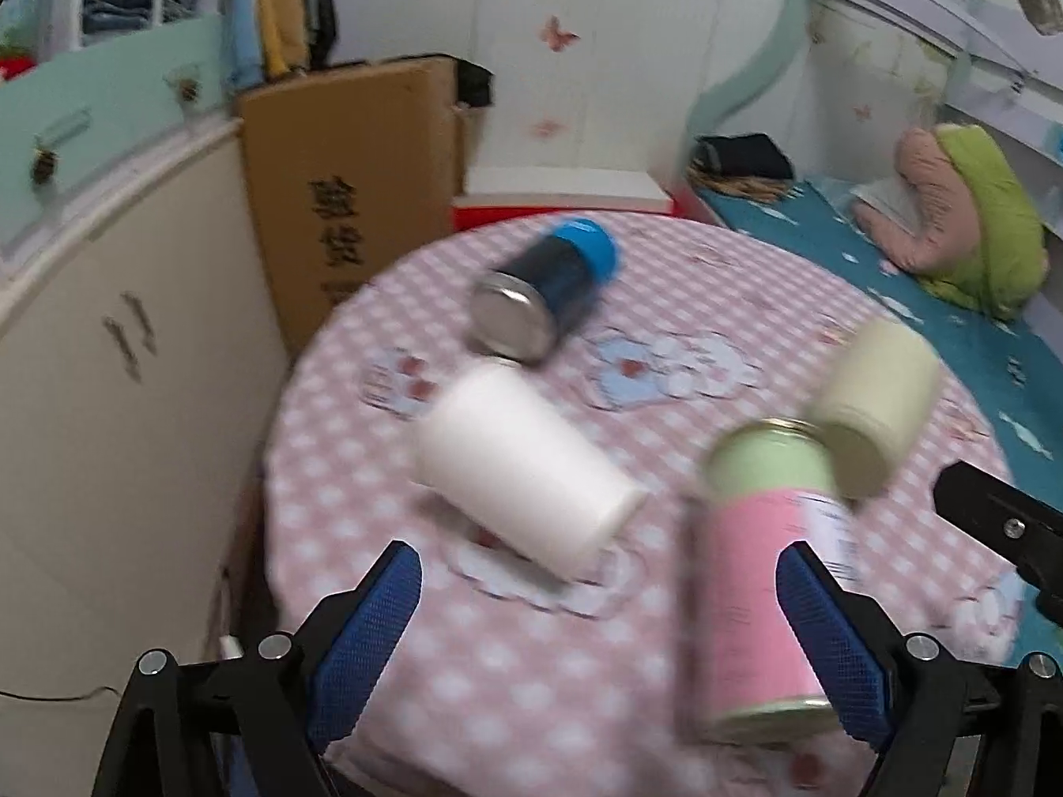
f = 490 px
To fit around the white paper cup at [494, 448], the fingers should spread 57mm.
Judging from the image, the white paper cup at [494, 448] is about 90mm long.
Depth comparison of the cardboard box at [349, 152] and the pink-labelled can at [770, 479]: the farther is the cardboard box.
